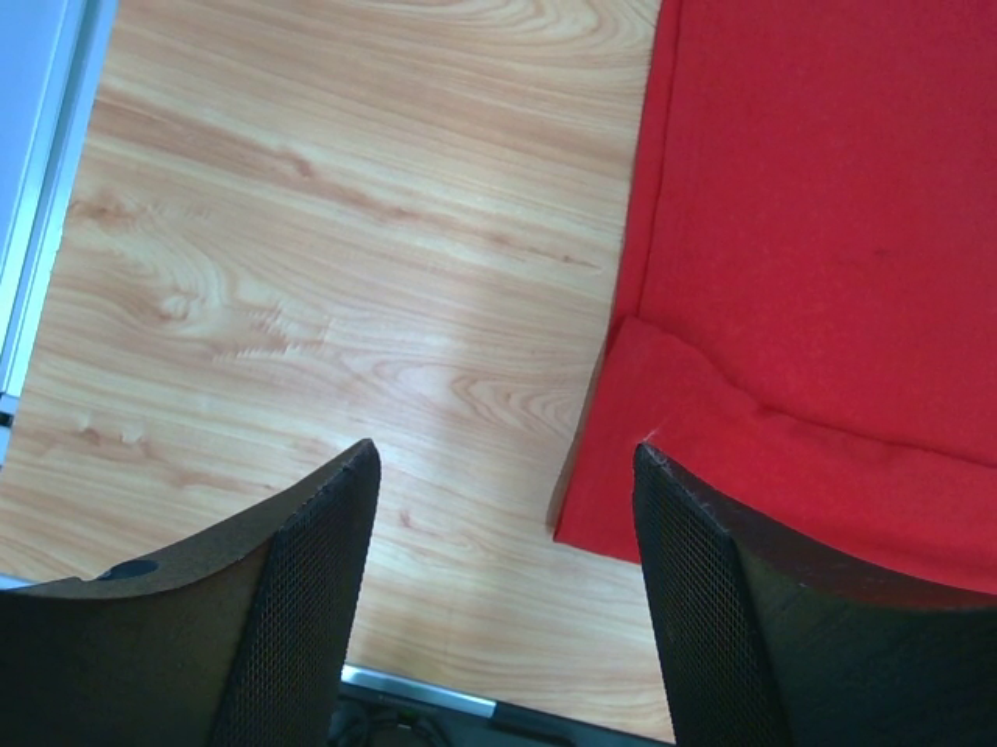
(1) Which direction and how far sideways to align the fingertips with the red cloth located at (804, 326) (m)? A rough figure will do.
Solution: 0.17 meters right.
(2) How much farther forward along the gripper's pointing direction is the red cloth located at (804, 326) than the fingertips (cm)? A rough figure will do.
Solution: Approximately 16 centimeters.
